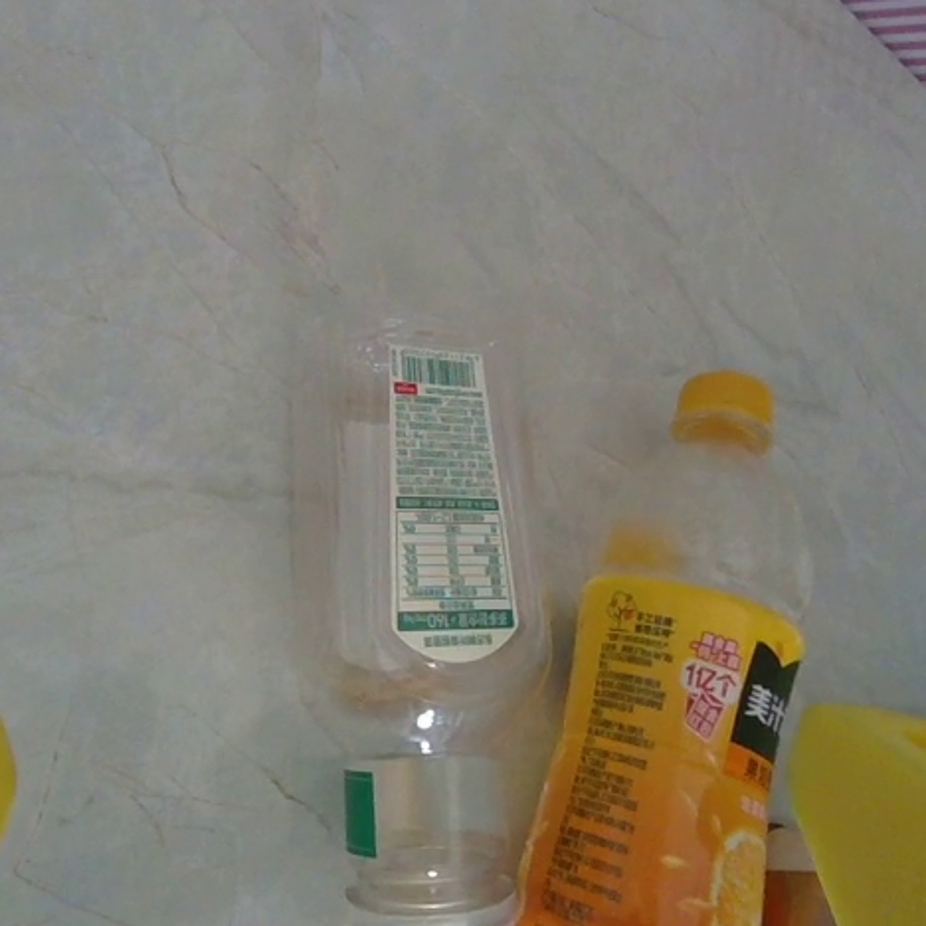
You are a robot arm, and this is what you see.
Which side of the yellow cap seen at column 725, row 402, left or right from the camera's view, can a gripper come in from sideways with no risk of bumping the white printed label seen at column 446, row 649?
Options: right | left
right

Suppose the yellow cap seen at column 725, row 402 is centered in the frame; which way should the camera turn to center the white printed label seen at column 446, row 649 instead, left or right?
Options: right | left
left

